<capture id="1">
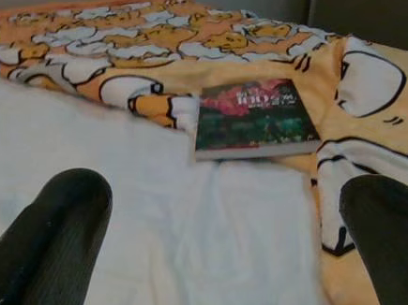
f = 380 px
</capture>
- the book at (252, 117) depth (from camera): 48 cm
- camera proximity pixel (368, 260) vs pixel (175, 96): pixel (368, 260)
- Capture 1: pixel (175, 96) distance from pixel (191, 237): 25 cm
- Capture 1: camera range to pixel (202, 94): 56 cm
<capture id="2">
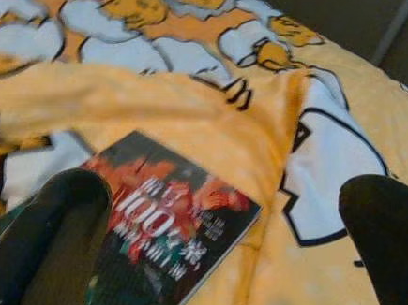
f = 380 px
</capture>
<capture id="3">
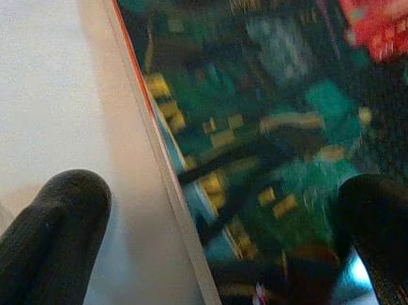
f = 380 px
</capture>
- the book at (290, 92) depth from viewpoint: 12 cm
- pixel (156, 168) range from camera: 12 cm
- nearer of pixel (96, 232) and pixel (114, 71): pixel (96, 232)
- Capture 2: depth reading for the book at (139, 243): 26 cm
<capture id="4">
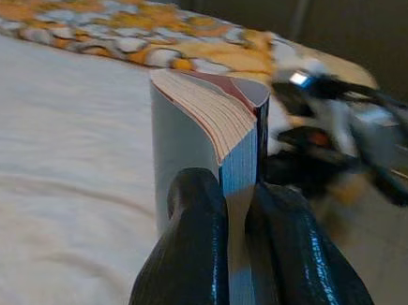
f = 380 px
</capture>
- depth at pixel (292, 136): 32 cm
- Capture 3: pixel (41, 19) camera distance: 13 cm
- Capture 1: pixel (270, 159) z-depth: 44 cm
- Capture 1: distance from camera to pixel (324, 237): 33 cm
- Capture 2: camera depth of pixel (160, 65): 48 cm
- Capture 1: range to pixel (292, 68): 61 cm
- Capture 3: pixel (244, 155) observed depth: 11 cm
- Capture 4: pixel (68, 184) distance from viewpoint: 54 cm
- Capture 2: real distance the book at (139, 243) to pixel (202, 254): 4 cm
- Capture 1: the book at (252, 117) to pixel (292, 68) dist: 17 cm
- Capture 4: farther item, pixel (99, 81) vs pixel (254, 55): pixel (254, 55)
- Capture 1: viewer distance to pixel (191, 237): 34 cm
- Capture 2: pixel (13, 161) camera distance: 29 cm
